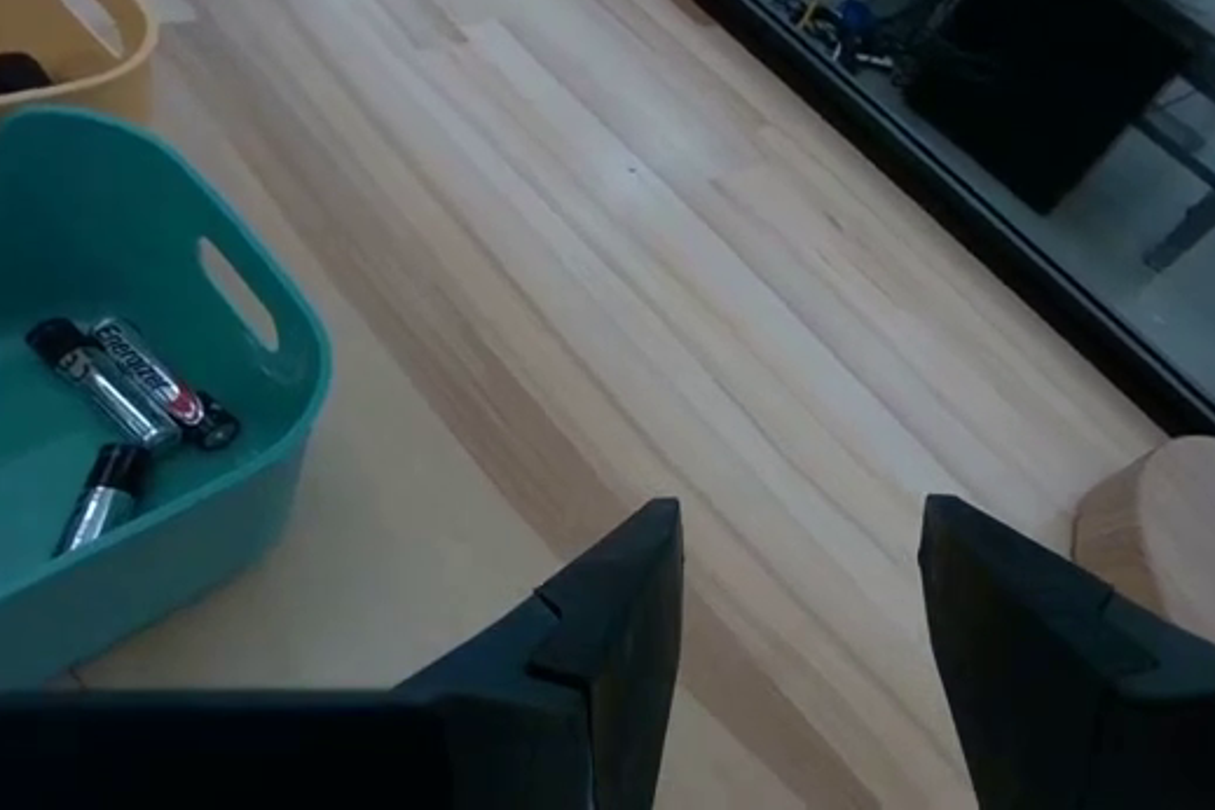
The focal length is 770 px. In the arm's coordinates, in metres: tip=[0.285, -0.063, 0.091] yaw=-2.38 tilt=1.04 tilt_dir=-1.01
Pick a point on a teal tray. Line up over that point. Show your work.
Teal tray: pixel (94, 223)
Going straight down, the gripper lands at: (610, 720)
Gap right in the picture ≈ -0.142 m
Gap up in the picture ≈ 0.089 m
Picture right, in the arm's axes = (cos(yaw), sin(yaw)) = (cos(-2.38), sin(-2.38)) = (-0.724, -0.690)
Picture up, in the arm's axes = (-sin(yaw), cos(yaw)) = (0.690, -0.724)
Move = gap right * picture right + gap up * picture up = -0.142 * (-0.724, -0.690) + 0.089 * (0.690, -0.724) = (0.164, 0.034) m
Goal = tip + move = (0.285, -0.063) + (0.164, 0.034) = (0.449, -0.029) m
Distance to move = sqrt(0.164^2 + 0.034^2) = 0.167 m
Already lined up (within 0.02 m)? 0.167 >= 0.02, so no
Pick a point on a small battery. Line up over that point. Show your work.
Small battery: pixel (209, 424)
Going straight down, the gripper lands at: (610, 720)
Gap right in the picture ≈ -0.110 m
Gap up in the picture ≈ 0.056 m
Picture right, in the arm's axes = (cos(yaw), sin(yaw)) = (cos(-2.38), sin(-2.38)) = (-0.724, -0.690)
Picture up, in the arm's axes = (-sin(yaw), cos(yaw)) = (0.690, -0.724)
Move = gap right * picture right + gap up * picture up = -0.110 * (-0.724, -0.690) + 0.056 * (0.690, -0.724) = (0.118, 0.035) m
Goal = tip + move = (0.285, -0.063) + (0.118, 0.035) = (0.403, -0.028) m
Distance to move = sqrt(0.118^2 + 0.035^2) = 0.123 m
Already lined up (within 0.02 m)? 0.123 >= 0.02, so no
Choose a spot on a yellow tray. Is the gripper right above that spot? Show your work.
Yellow tray: pixel (22, 17)
Going straight down, the gripper lands at: (610, 720)
Gap right in the picture ≈ -0.193 m
Gap up in the picture ≈ 0.164 m
Picture right, in the arm's axes = (cos(yaw), sin(yaw)) = (cos(-2.38), sin(-2.38)) = (-0.724, -0.690)
Picture up, in the arm's axes = (-sin(yaw), cos(yaw)) = (0.690, -0.724)
Move = gap right * picture right + gap up * picture up = -0.193 * (-0.724, -0.690) + 0.164 * (0.690, -0.724) = (0.253, 0.014) m
Goal = tip + move = (0.285, -0.063) + (0.253, 0.014) = (0.538, -0.049) m
Distance to move = sqrt(0.253^2 + 0.014^2) = 0.253 m
Lined up (within 0.02 m)? 0.253 >= 0.02, so no
